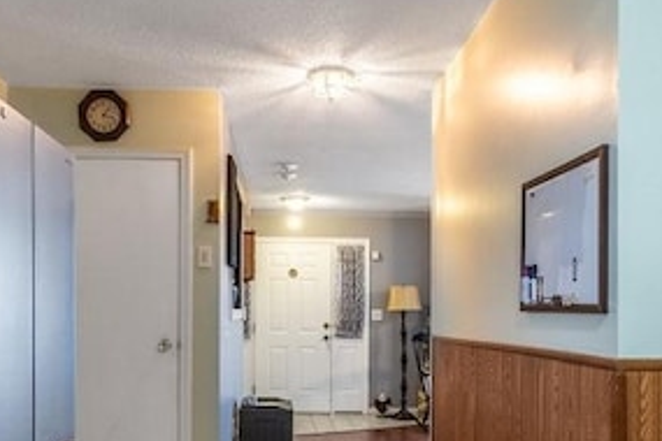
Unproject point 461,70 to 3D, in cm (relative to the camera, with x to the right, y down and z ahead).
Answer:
(55, -62, 310)

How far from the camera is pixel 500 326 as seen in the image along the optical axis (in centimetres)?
247

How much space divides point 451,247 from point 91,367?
1.94 m

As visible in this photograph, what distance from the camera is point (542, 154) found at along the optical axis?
214 cm

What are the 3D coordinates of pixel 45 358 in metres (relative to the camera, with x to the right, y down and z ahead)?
(-0.84, 0.41, 1.98)

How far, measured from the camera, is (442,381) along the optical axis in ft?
10.7

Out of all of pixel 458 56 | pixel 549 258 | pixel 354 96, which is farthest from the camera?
pixel 354 96

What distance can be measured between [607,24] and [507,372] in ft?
3.70

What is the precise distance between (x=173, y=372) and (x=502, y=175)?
1.99 m

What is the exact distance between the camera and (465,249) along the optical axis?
116 inches

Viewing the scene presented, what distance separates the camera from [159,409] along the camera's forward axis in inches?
137

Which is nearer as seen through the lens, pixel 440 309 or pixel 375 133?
pixel 440 309

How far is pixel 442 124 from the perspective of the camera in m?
3.40

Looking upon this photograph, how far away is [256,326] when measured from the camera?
25.3 ft

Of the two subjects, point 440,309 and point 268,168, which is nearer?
point 440,309

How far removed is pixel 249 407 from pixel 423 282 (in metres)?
3.69

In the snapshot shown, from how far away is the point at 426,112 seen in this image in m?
4.12

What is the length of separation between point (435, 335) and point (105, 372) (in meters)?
1.72

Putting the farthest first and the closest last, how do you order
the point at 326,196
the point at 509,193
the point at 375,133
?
the point at 326,196 → the point at 375,133 → the point at 509,193

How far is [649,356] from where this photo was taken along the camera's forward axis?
64.1 inches

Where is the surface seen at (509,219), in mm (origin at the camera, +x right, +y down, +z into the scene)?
(607, 7, 2409)

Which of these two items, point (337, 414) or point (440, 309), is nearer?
point (440, 309)

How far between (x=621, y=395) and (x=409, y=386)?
6.48m
